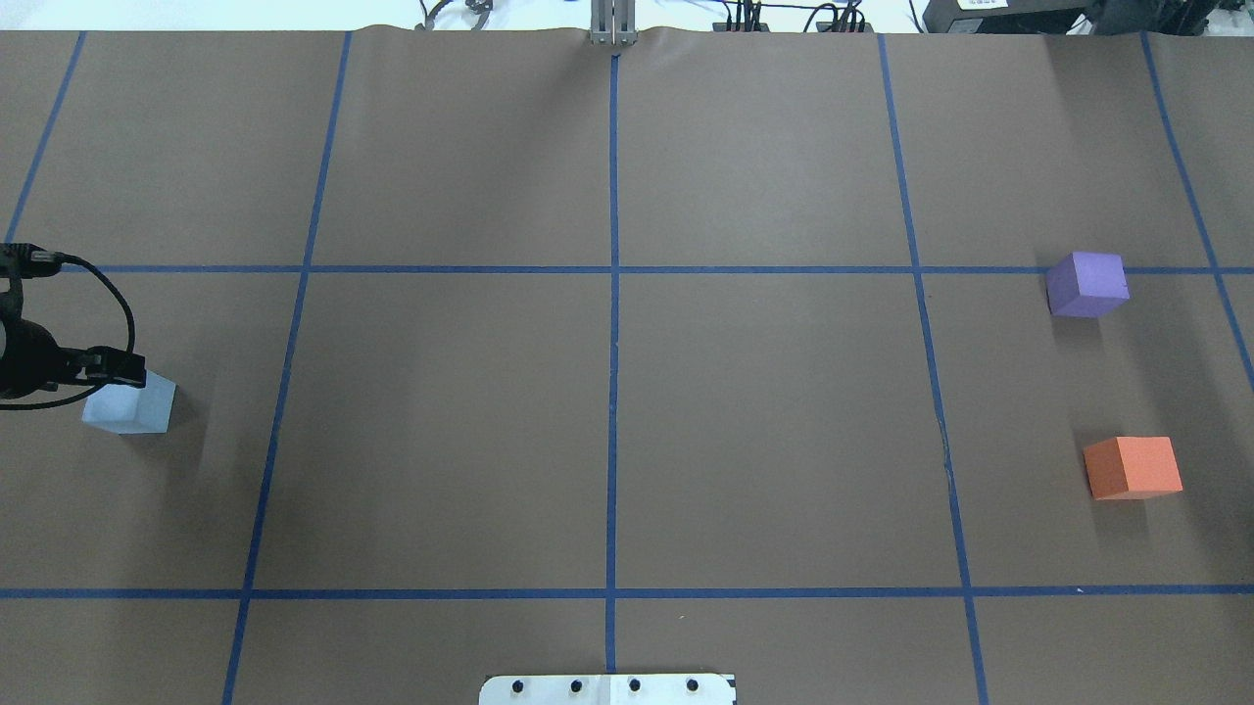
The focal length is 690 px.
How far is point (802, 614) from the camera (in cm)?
75.8
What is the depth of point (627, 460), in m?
0.811
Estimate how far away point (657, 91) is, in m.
1.010
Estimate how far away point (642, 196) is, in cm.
94.2
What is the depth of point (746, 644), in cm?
74.1
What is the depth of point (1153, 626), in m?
0.759
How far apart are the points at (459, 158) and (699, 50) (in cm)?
39.6
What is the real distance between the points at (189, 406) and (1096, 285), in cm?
110.6
